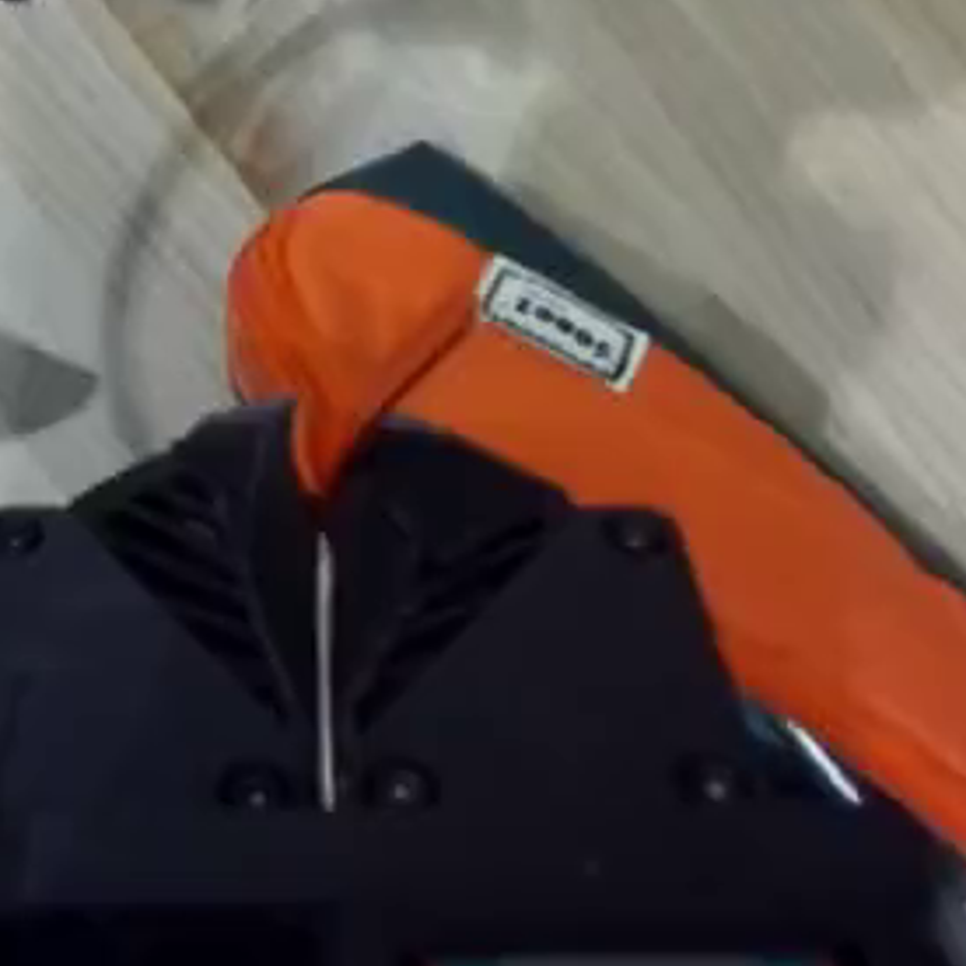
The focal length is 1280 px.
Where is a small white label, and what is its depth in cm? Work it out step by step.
Position in the image: (526, 306)
Opposite edges: (484, 283), (638, 364)
Span in the image = √((638 − 484)² + (364 − 283)²) = 174 px
Real span ≈ 3.6 cm
Distance from the camera = focal length × real span ÷ span in the image = 1280 × 3.6 ÷ 174 = 26.5 cm
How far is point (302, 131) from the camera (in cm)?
31.3
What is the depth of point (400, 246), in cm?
26.4
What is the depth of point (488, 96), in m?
0.30
